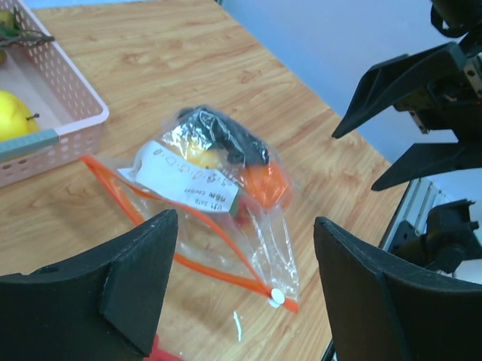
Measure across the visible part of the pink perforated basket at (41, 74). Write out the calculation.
Real size: about 15.7 cm
Edges: (54, 42), (54, 167)
Apparent size = 167 - 42 = 125 px
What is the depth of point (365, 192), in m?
0.606
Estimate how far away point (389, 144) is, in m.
0.764
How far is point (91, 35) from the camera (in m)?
0.520
